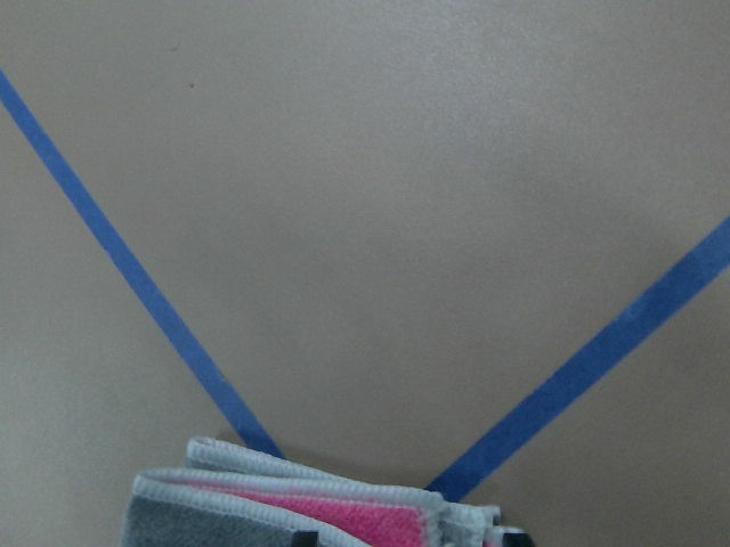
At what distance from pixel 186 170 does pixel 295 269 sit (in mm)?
69

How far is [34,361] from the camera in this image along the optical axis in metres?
0.243

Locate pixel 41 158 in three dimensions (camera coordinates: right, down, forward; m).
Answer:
(-0.157, -0.055, 0.255)

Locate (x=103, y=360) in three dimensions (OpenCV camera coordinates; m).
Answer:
(-0.114, 0.039, 0.229)

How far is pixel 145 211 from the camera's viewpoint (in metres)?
0.229

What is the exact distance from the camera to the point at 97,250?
0.775 ft

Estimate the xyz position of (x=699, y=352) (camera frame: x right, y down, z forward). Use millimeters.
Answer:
(97, 24, 152)

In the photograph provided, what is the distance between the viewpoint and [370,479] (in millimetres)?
183

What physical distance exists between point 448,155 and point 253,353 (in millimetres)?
104

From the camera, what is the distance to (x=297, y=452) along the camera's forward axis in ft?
0.634

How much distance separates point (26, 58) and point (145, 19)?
76mm

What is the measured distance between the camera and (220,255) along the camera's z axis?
0.700 ft

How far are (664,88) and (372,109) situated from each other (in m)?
0.096

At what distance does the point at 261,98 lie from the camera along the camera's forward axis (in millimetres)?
214

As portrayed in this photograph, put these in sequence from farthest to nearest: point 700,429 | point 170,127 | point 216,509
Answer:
point 170,127
point 216,509
point 700,429

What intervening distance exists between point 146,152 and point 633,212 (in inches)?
7.70

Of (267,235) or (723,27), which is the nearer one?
(723,27)

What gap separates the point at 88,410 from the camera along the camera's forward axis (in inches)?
9.03

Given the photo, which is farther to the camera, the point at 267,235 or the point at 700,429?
the point at 267,235

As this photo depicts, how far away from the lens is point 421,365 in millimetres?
181

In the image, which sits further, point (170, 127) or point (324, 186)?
point (170, 127)

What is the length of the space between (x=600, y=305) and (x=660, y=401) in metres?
0.032

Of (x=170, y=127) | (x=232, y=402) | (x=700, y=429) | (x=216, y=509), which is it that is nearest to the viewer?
(x=700, y=429)
